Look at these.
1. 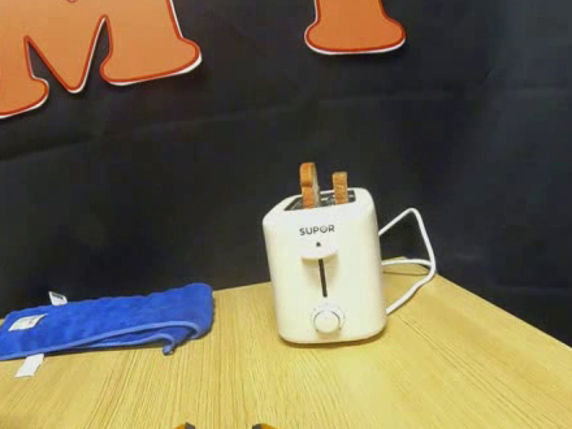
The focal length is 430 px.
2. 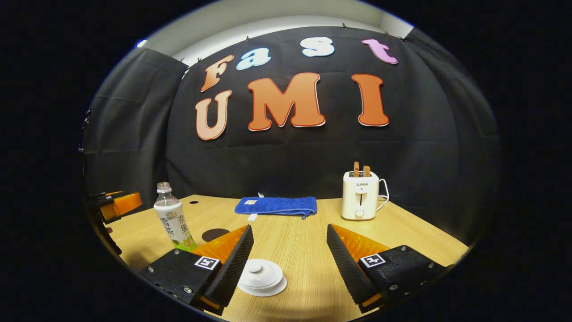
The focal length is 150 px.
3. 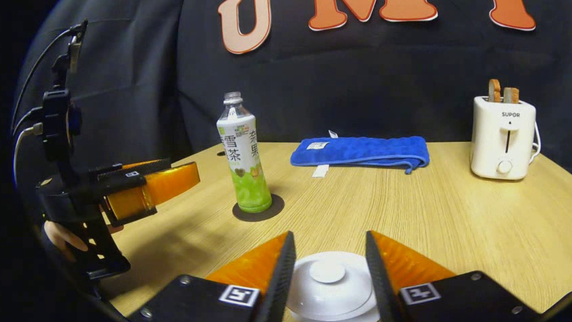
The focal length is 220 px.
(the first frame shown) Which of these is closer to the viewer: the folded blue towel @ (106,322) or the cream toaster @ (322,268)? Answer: The nearer one is the cream toaster.
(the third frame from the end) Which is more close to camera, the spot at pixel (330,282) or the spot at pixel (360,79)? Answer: That's the spot at pixel (330,282).
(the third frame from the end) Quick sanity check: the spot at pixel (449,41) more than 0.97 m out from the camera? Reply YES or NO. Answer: NO
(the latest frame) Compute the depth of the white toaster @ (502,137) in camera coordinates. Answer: I'd estimate 0.226 m.
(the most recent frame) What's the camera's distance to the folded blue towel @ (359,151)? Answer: 0.504 m or so.
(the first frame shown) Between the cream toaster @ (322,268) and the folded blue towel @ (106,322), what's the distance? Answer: The distance is about 0.324 m.
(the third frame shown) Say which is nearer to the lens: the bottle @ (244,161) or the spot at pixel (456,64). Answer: The bottle @ (244,161) sits closer.
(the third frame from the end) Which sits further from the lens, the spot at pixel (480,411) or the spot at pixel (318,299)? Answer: The spot at pixel (318,299) is further.
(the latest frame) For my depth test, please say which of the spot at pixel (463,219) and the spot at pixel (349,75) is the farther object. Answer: Probably the spot at pixel (349,75).
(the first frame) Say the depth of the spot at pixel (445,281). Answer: Around 0.562 m.
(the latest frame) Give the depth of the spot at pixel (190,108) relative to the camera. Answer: The camera is 0.965 m from the spot at pixel (190,108).
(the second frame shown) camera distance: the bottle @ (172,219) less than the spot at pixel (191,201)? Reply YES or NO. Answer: YES
